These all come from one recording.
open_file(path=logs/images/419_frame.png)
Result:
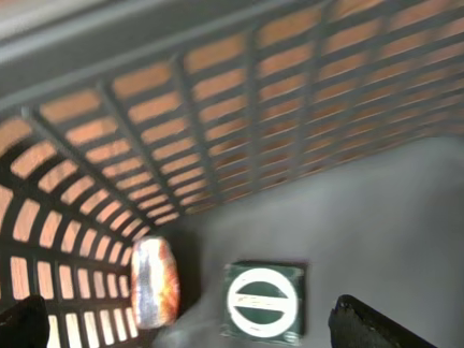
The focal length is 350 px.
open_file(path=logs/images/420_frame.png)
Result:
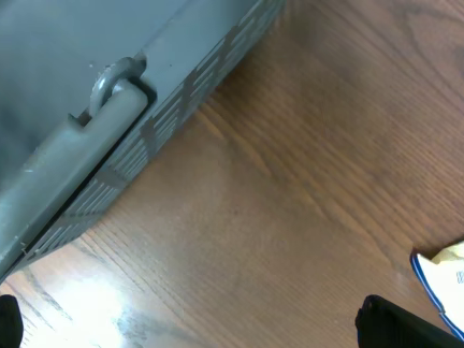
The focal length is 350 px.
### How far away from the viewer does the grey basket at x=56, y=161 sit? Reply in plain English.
The range from the camera to the grey basket at x=56, y=161 is 5.5 inches.

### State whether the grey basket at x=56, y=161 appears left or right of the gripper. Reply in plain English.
To line up with the grey basket at x=56, y=161, the gripper must shift left.

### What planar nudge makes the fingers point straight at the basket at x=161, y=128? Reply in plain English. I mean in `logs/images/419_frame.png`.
The horizontal and vertical correction to target the basket at x=161, y=128 is 0.5 inches to the left and 0.7 inches up.

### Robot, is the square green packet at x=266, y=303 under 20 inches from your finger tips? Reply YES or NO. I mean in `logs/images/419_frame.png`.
YES.

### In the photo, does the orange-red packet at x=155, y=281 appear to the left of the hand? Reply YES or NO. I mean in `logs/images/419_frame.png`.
YES.

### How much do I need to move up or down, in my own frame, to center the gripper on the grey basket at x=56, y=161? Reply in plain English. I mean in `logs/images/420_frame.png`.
The gripper's vertical error to the grey basket at x=56, y=161, expressed in its own frame, is 0.9 inches up.

